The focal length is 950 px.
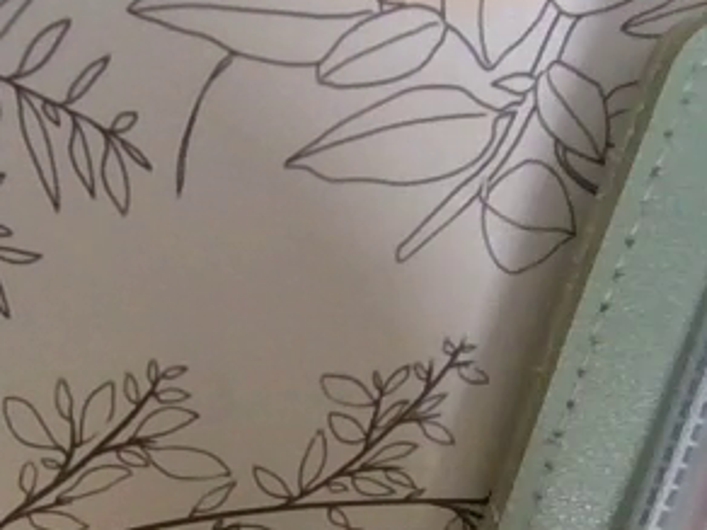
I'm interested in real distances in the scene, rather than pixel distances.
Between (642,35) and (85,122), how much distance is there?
0.156 feet

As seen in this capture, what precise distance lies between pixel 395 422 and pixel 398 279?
0.044 ft

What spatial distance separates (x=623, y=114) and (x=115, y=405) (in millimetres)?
51

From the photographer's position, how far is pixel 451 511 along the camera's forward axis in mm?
89

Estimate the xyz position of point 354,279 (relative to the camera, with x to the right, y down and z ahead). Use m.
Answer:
(0.000, 0.001, 0.083)

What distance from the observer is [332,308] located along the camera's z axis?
8.3 centimetres

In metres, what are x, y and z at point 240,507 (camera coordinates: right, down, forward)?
(-0.010, 0.022, 0.085)

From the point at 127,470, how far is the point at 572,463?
0.131 ft

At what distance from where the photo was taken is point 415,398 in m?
0.086

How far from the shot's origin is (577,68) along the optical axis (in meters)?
0.083

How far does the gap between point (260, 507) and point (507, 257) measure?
0.032 m

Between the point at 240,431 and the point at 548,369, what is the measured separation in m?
0.028

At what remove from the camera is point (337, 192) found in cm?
8.1

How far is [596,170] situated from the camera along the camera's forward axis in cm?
8.5

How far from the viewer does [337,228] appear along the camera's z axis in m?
0.081

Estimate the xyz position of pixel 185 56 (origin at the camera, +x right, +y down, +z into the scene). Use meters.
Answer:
(-0.014, -0.017, 0.076)

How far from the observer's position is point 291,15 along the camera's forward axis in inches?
3.04

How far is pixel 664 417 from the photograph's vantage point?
0.085 metres
